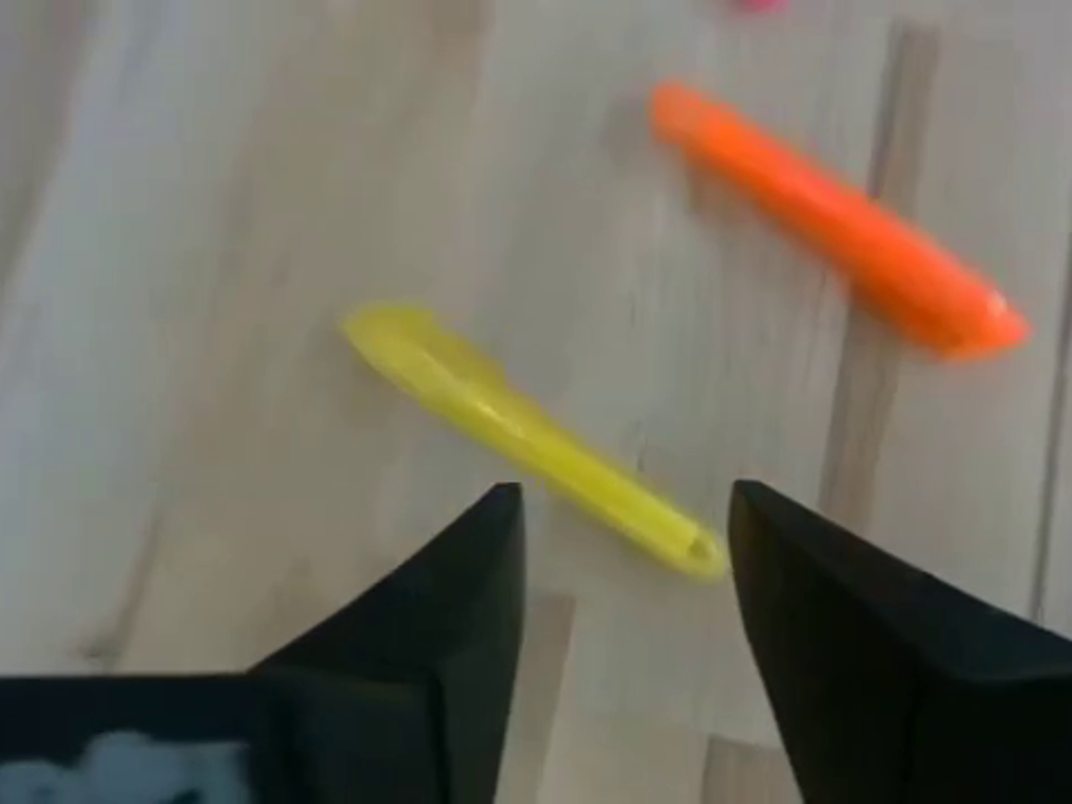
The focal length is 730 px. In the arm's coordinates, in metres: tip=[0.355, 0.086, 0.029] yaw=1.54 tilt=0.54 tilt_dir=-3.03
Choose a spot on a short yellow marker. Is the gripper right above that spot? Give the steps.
Short yellow marker: pixel (530, 456)
Going straight down, the gripper lands at: (641, 520)
Gap right in the picture ≈ -0.021 m
Gap up in the picture ≈ 0.012 m
Picture right, in the arm's axes = (cos(yaw), sin(yaw)) = (cos(1.54), sin(1.54)) = (0.031, 1.000)
Picture up, in the arm's axes = (-sin(yaw), cos(yaw)) = (-1.000, 0.031)
Move = gap right × picture right + gap up × picture up = -0.021 × (0.031, 1.000) + 0.012 × (-1.000, 0.031) = (-0.013, -0.021) m
Goal = tip + move = (0.355, 0.086) + (-0.013, -0.021) = (0.342, 0.065) m
Distance to move = √((-0.013)² + (-0.021)²) = 0.025 m
Lined up (within 0.02 m)? 0.025 ≥ 0.02, so no
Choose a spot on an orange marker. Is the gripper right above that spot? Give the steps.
Orange marker: pixel (831, 217)
Going straight down, the gripper lands at: (641, 520)
Gap right in the picture ≈ 0.037 m
Gap up in the picture ≈ 0.058 m
Picture right, in the arm's axes = (cos(yaw), sin(yaw)) = (cos(1.54), sin(1.54)) = (0.031, 1.000)
Picture up, in the arm's axes = (-sin(yaw), cos(yaw)) = (-1.000, 0.031)
Move = gap right × picture right + gap up × picture up = 0.037 × (0.031, 1.000) + 0.058 × (-1.000, 0.031) = (-0.057, 0.039) m
Goal = tip + move = (0.355, 0.086) + (-0.057, 0.039) = (0.298, 0.125) m
Distance to move = √((-0.057)² + 0.039²) = 0.069 m
Lined up (within 0.02 m)? 0.069 ≥ 0.02, so no
